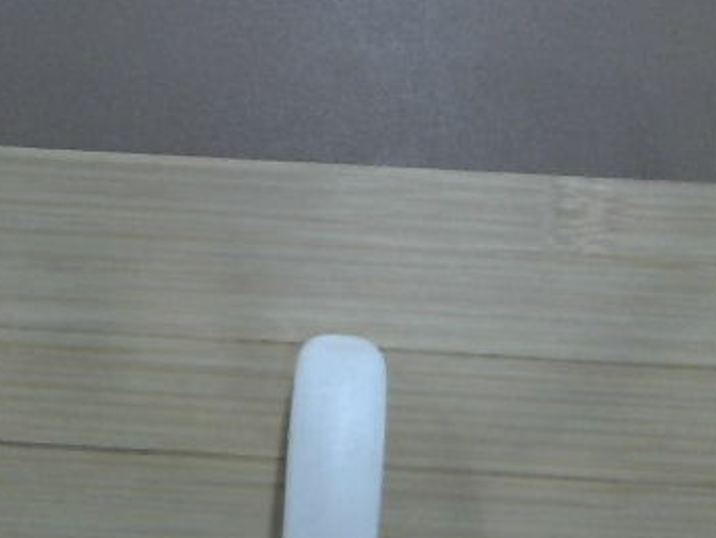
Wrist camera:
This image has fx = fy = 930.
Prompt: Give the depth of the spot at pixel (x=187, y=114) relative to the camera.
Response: roughly 8.6 inches

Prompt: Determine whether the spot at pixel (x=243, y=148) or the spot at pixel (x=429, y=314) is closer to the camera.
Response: the spot at pixel (x=429, y=314)

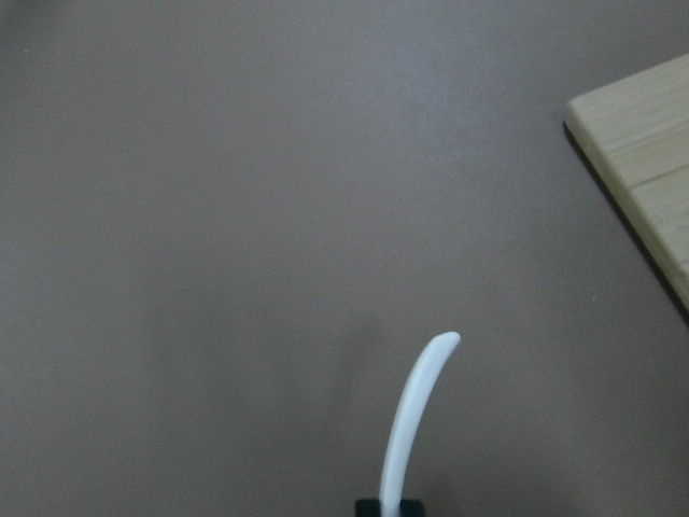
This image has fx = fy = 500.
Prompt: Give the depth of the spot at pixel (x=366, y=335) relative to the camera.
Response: roughly 10.6 inches

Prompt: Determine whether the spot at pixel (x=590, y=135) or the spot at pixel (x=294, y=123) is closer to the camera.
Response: the spot at pixel (x=590, y=135)

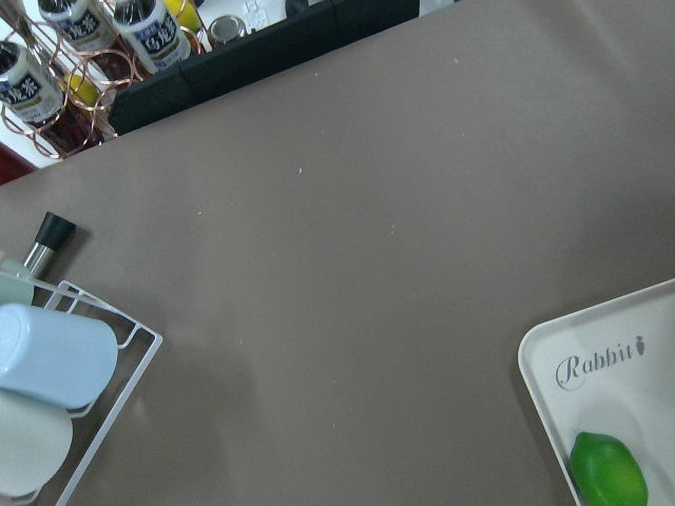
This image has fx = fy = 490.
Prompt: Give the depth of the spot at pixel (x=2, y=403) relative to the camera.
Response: roughly 13.9 inches

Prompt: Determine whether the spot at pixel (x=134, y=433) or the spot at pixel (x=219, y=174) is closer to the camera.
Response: the spot at pixel (x=134, y=433)

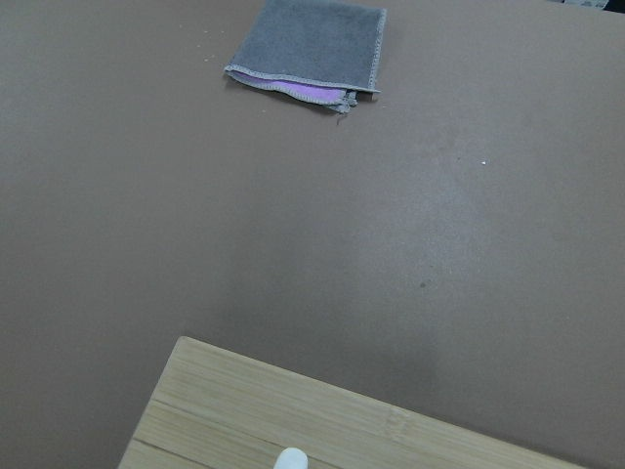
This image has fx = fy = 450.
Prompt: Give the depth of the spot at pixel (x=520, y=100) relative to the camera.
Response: roughly 15.8 inches

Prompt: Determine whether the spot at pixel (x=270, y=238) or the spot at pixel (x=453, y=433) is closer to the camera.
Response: the spot at pixel (x=453, y=433)

